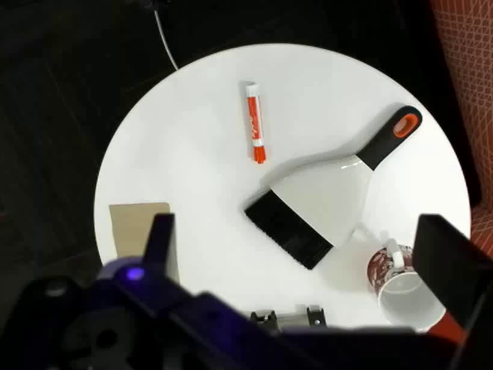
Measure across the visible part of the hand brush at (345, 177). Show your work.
Actual size ≈ 28.5 cm
Opposite edges: (277, 243), (417, 109)
Apparent size = √((417 - 277)² + (243 - 109)²) = 194 px
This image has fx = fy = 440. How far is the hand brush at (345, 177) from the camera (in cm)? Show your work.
Depth = focal length · actual size / apparent size = 440 · 28.5 / 194 = 64.6 cm
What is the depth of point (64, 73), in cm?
140.0
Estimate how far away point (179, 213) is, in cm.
73.5
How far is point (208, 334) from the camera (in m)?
0.085
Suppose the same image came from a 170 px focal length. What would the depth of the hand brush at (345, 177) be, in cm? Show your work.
Depth = focal length · actual size / apparent size = 170 · 28.5 / 194 = 25.0 cm
